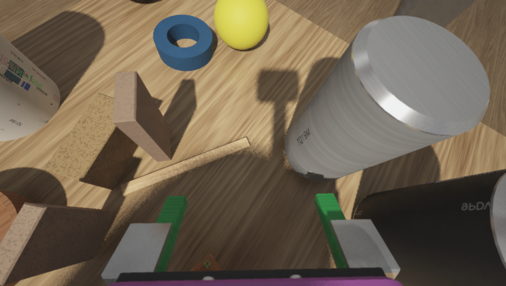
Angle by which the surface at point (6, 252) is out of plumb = 90°
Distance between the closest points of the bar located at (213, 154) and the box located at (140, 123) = 6 mm
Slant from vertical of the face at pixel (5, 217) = 90°
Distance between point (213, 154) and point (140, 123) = 77 mm
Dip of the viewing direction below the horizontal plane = 68°
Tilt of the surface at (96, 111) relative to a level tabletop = 0°
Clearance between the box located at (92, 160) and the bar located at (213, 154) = 5 mm
